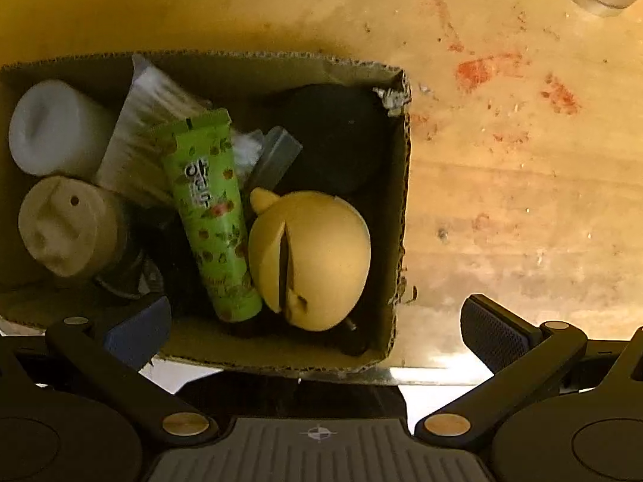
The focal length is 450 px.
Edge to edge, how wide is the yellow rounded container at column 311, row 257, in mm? roughly 53 millimeters
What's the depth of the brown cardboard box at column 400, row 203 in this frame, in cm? roughly 19.0 centimeters
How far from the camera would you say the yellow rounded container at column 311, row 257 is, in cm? roughly 17.2 centimeters
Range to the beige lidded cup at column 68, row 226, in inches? roughly 7.4 inches
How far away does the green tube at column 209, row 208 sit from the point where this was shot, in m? roughly 0.198 meters
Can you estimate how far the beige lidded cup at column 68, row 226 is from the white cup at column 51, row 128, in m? roughly 0.066 meters
